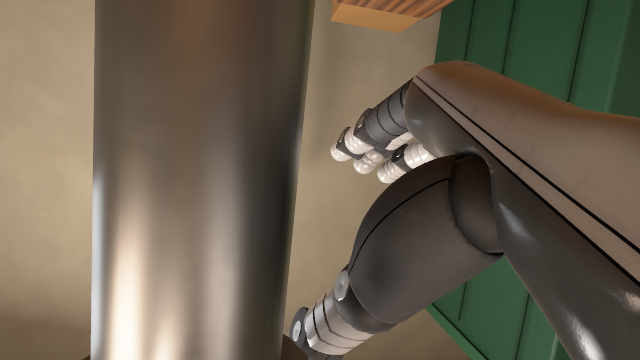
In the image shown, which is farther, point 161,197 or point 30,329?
point 30,329

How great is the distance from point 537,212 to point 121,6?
10.6 centimetres

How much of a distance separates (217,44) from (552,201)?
0.09 metres

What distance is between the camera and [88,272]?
239.9 cm

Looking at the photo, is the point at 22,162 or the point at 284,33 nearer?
the point at 284,33

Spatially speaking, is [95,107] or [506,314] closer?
[95,107]

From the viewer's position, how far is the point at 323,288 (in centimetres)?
275.8

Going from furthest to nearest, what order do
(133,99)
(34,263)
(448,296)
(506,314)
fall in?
(34,263) > (448,296) > (506,314) > (133,99)

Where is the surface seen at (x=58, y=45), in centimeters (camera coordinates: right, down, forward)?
(-174.1, -89.5, 215.2)

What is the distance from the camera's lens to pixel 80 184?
7.549 ft

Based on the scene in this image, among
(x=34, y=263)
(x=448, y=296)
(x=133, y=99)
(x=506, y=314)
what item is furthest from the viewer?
(x=34, y=263)

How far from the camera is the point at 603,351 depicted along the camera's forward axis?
66 mm

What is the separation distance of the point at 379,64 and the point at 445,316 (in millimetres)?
1892

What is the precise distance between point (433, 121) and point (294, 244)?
2.60 meters

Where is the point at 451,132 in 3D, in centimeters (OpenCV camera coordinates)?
(4.6, -1.7, 11.4)

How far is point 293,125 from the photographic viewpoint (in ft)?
0.30

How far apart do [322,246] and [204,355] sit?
266.6cm

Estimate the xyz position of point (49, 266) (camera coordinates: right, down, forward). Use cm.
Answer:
(-196.2, 62.7, 234.5)

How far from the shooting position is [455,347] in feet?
10.16

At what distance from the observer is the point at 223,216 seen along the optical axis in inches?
3.16

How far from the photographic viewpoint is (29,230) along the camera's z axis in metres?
2.29

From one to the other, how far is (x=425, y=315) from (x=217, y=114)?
10.903ft

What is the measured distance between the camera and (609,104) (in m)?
1.23
